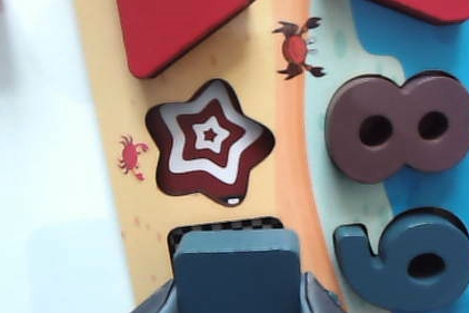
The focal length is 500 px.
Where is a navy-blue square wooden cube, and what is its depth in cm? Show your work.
Pixel: (237, 276)
Edge pixels: (176, 294), (298, 291)
Span in pixels = sqrt((298 - 176)^2 + (294 - 291)^2) = 122 px
True span: about 2.7 cm
Depth = focal length * true span / span in pixels = 500 * 2.7 / 122 = 11.1 cm
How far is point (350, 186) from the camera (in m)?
0.144
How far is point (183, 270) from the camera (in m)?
0.112
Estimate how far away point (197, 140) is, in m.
0.144
